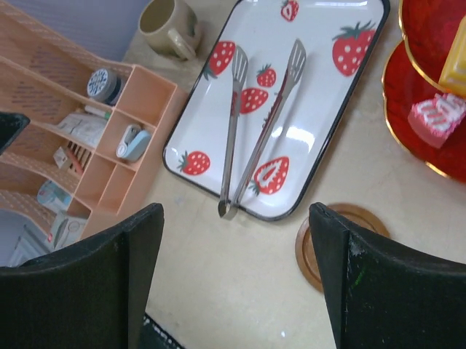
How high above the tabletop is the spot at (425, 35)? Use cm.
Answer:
12.6 centimetres
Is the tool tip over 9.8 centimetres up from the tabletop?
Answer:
Yes
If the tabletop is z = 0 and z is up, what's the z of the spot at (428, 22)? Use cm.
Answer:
12.1 centimetres
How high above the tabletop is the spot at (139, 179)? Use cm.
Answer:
3.1 centimetres
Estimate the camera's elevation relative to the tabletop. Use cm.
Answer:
36.7 centimetres
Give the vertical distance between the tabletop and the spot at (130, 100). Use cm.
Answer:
6.9 centimetres
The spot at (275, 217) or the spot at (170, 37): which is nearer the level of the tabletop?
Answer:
The spot at (275, 217)
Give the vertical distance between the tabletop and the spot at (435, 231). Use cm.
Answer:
0.0 centimetres
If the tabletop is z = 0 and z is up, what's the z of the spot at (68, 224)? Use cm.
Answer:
11.2 centimetres
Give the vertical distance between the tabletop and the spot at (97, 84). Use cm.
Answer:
7.5 centimetres
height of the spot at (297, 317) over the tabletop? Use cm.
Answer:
0.0 centimetres
